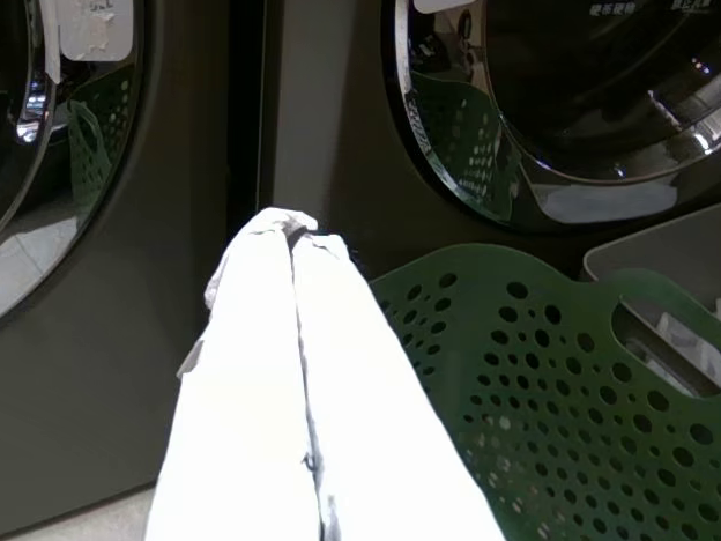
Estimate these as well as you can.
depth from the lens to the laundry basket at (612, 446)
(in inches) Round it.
27
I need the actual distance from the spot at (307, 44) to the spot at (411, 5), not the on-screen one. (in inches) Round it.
3
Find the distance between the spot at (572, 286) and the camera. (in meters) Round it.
0.69
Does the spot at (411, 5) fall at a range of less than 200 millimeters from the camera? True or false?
false
